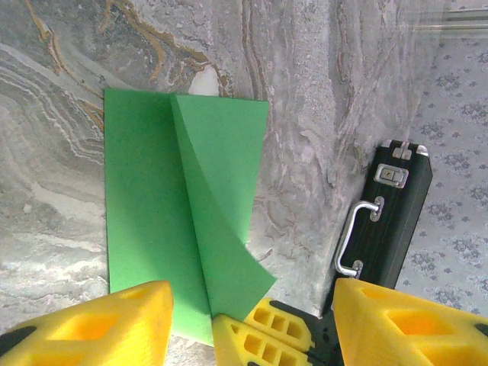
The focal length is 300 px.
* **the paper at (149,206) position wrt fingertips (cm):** left: 5, up: 0 and forward: 5
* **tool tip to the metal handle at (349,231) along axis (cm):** 27
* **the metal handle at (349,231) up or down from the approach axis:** down
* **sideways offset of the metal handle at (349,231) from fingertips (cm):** right: 13
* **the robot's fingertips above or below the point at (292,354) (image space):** above
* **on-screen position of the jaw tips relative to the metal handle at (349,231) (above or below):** below
